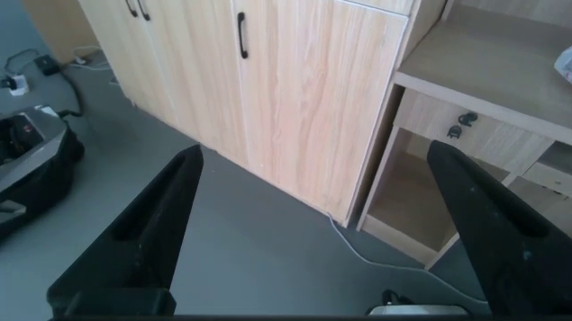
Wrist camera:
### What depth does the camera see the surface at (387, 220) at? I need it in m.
Approximately 0.951 m.

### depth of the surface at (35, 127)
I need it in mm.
Its depth is about 993 mm.

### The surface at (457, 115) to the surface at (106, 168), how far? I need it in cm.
That's roughly 116.8 cm.

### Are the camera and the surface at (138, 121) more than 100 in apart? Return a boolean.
False

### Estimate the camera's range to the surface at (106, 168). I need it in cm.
Maybe 113.4 cm.

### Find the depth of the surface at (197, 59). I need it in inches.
Roughly 34.9 in.

